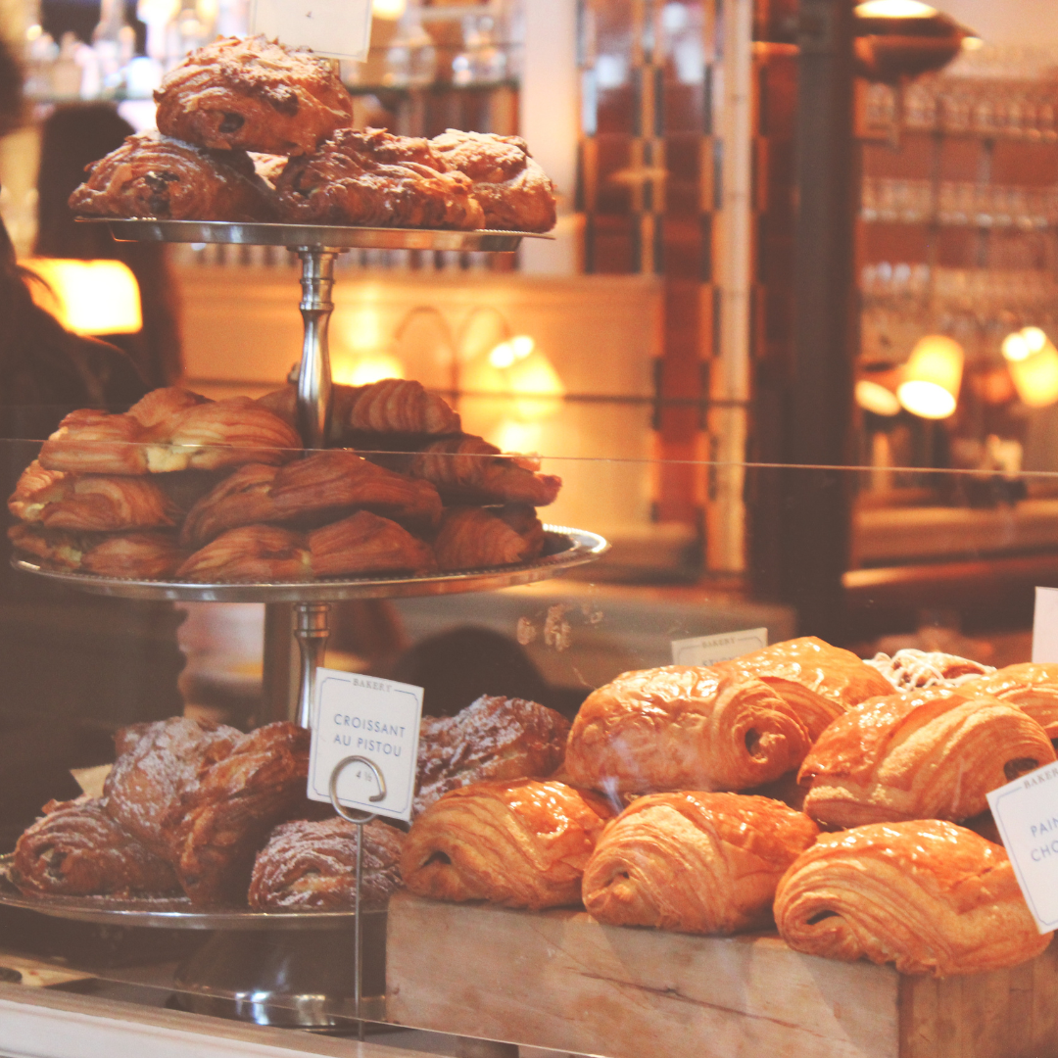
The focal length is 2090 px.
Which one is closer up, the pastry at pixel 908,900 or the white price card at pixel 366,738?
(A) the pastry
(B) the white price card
(A)
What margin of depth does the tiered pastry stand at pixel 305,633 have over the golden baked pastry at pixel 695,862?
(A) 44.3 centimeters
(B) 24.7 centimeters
(B)
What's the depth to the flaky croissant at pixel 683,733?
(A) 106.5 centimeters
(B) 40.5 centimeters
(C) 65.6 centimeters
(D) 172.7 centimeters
(A)
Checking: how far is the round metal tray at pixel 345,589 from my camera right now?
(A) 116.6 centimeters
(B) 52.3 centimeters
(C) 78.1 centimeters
(A)
